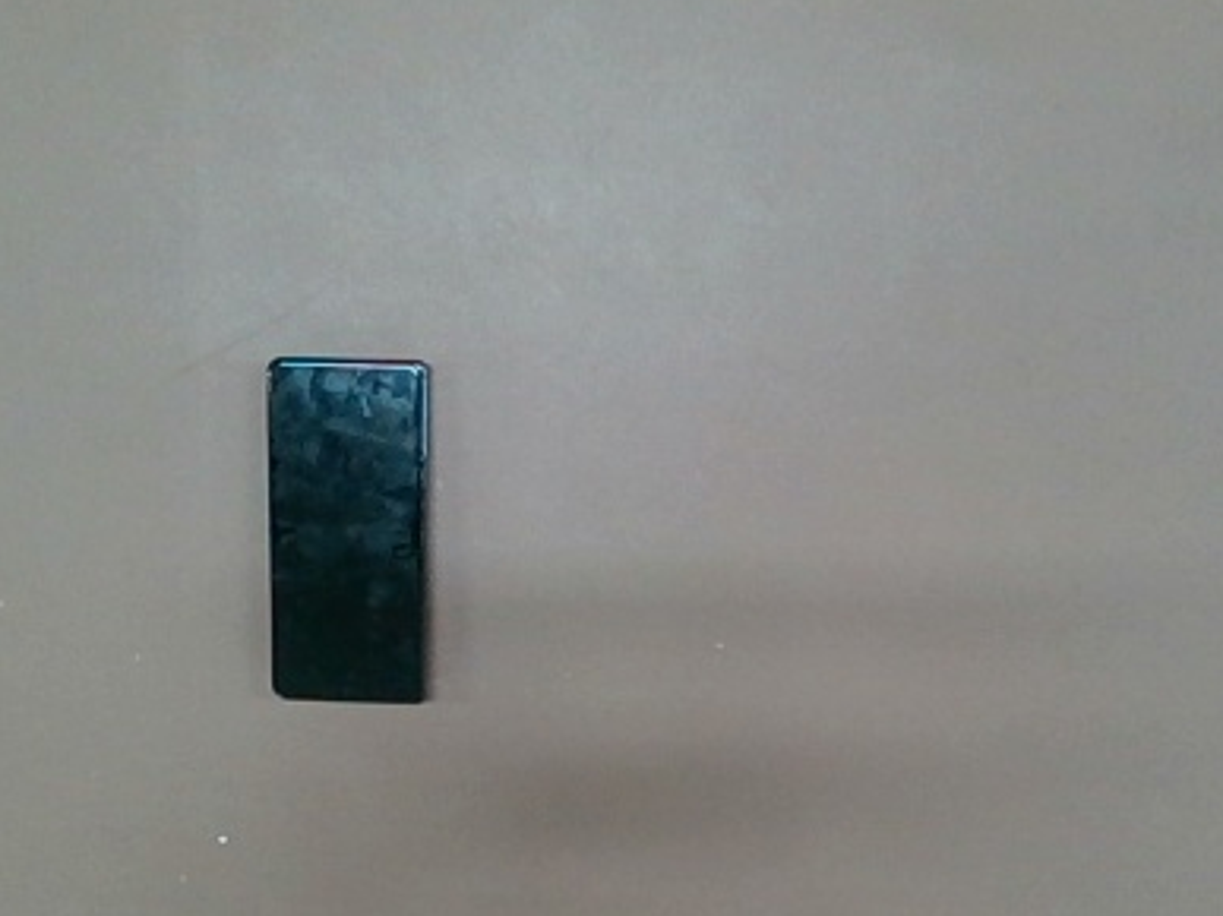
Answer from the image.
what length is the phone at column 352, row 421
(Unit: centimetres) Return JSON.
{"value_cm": 15.6}

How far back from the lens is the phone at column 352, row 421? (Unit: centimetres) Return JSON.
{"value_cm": 55.1}

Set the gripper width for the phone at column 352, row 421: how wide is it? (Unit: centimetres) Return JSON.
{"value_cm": 7.2}

